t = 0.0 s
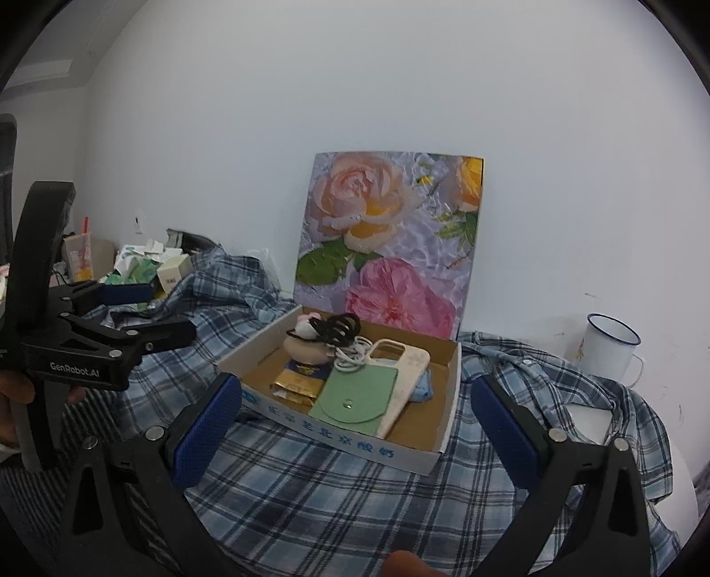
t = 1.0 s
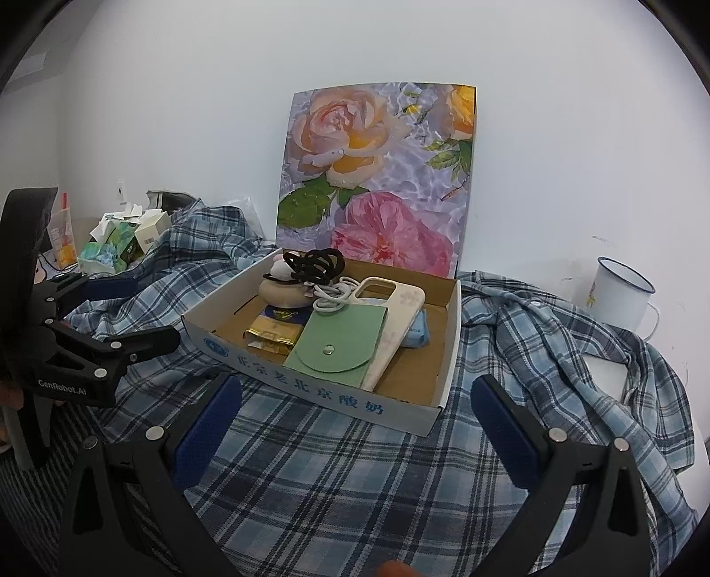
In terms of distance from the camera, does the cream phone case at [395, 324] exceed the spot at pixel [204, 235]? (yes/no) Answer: No
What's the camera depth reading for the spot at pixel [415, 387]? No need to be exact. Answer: Approx. 22 centimeters
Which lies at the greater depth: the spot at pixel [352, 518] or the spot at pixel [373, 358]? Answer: The spot at pixel [373, 358]
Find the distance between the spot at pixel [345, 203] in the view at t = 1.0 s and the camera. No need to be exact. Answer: Approx. 38 centimeters
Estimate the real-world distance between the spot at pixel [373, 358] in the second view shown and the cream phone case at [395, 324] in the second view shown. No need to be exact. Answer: Approx. 4 centimeters
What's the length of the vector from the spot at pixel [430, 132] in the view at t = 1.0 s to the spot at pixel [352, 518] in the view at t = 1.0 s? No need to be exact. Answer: Approx. 41 centimeters
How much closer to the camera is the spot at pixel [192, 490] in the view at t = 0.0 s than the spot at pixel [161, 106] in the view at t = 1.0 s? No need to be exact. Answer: 32 centimeters
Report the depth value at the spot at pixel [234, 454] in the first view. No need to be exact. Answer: Approx. 20 centimeters
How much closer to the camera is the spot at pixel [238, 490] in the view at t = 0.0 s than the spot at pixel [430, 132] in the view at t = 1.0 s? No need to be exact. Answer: 14 centimeters
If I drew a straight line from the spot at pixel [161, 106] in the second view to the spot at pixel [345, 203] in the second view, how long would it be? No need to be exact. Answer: Approx. 67 centimeters
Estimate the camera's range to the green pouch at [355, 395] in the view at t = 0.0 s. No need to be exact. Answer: Approx. 25 centimeters
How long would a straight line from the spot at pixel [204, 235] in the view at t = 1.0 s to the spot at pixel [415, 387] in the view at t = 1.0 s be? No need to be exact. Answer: Approx. 42 centimeters
